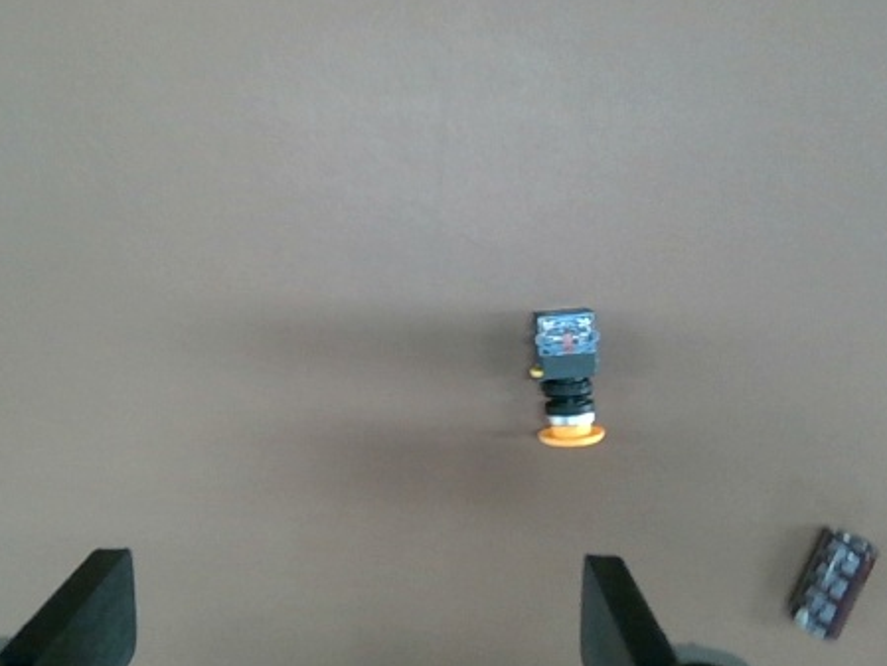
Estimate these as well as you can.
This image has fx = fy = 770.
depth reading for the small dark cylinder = 455 millimeters.
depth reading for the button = 454 millimeters.
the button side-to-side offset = 105 millimeters to the right.
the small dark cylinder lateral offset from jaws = 266 millimeters to the right.
